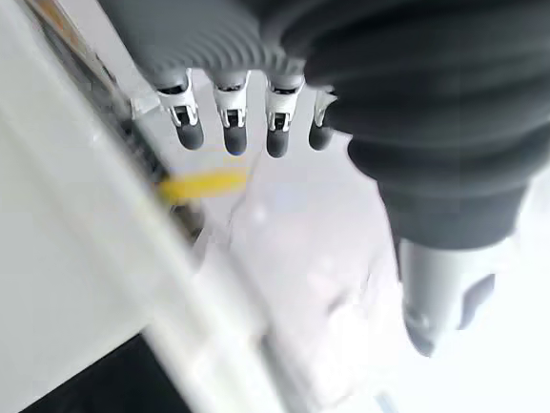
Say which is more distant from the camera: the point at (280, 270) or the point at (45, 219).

the point at (280, 270)

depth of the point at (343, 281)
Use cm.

88.1 cm

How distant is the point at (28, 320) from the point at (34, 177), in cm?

12.8 cm

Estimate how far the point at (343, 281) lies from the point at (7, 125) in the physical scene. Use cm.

81.3 cm

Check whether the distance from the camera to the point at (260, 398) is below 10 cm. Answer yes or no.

no

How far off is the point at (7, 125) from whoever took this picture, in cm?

25.8 cm

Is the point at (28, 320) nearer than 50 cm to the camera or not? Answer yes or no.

yes

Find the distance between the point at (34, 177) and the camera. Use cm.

26.5 cm

